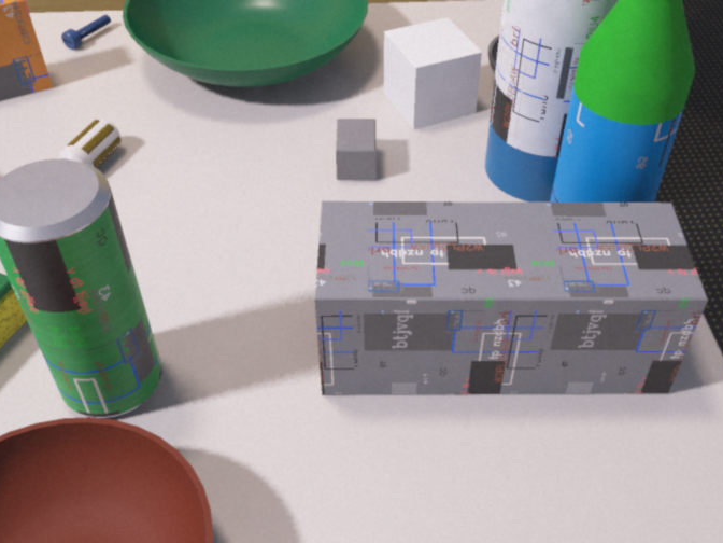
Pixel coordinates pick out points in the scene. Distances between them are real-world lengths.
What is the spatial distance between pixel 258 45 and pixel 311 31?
0.047 meters

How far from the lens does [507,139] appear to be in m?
0.542

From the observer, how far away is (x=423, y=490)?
41.4 centimetres

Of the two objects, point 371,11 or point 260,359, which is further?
point 371,11

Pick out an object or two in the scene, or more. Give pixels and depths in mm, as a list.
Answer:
- bolt [76, 36]: 690 mm
- box [502, 297]: 398 mm
- block [431, 72]: 592 mm
- bowl [243, 37]: 704 mm

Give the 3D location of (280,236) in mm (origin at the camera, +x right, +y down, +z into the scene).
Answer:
(-52, -22, 542)

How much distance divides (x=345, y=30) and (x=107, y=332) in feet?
1.215

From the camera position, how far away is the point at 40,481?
0.403m

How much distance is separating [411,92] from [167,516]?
0.345m

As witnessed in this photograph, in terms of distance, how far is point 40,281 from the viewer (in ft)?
1.210

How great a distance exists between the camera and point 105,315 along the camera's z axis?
394 mm

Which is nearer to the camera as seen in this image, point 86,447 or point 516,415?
point 86,447

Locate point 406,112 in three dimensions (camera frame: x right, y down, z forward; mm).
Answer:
(33, -118, 624)

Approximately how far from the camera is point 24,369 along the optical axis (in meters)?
0.470

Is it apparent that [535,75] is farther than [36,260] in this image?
Yes

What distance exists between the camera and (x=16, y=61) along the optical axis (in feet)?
2.076

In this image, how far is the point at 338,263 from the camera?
0.415 metres

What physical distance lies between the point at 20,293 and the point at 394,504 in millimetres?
198
